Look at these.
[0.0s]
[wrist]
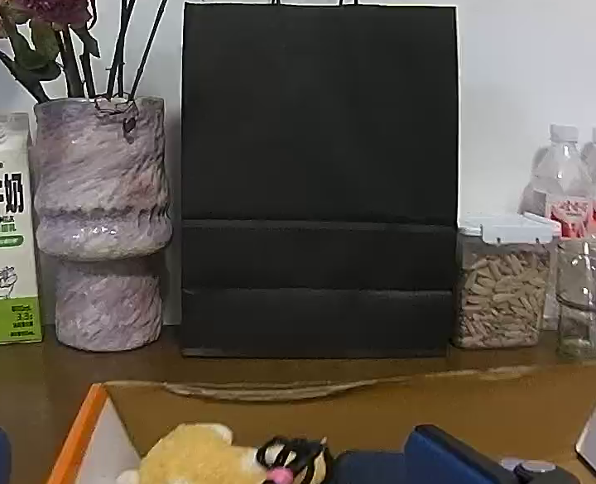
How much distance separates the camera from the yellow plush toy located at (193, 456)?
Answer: About 28.5 centimetres.
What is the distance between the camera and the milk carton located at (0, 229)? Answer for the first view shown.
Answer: About 55.8 centimetres.
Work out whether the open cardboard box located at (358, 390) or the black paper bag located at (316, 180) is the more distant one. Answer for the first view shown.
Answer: The black paper bag.
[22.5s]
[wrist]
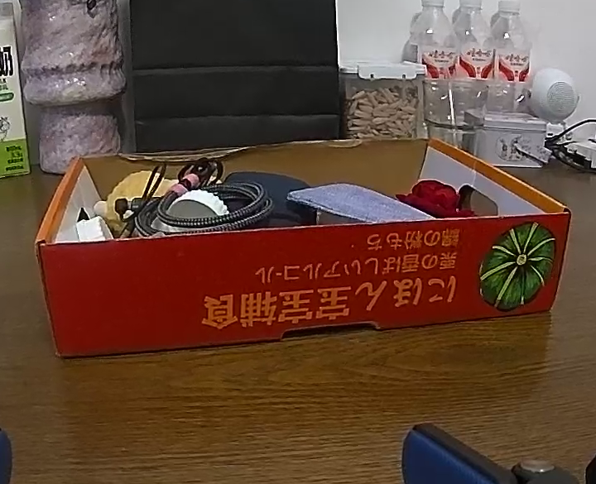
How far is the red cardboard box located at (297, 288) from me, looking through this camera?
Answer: About 35.0 centimetres.
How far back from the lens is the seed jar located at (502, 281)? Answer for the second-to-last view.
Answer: About 58.8 centimetres.
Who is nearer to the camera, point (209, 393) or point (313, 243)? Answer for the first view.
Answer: Point (209, 393).
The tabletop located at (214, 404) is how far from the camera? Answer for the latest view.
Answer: About 30.5 centimetres.
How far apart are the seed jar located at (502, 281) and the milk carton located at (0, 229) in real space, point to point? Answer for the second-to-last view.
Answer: About 49.8 centimetres.
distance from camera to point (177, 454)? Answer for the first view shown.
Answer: About 28.7 centimetres.
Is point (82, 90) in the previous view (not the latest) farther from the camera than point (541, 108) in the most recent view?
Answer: No.
